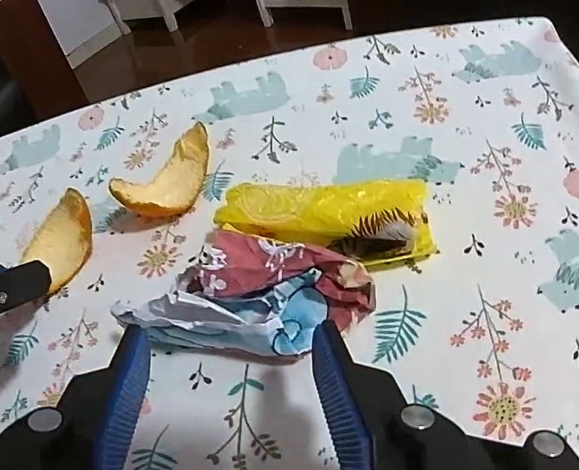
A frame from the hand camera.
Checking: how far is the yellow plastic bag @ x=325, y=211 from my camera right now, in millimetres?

Close to 182 millimetres.

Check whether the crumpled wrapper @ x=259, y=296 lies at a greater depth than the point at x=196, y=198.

no

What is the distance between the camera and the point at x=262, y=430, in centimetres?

I'd estimate 14.9 centimetres.

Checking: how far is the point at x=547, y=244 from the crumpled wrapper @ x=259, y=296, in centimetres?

My estimate is 12.4 centimetres.

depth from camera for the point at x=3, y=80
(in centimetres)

I'd estimate 101.9 centimetres.

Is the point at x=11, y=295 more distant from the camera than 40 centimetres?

no

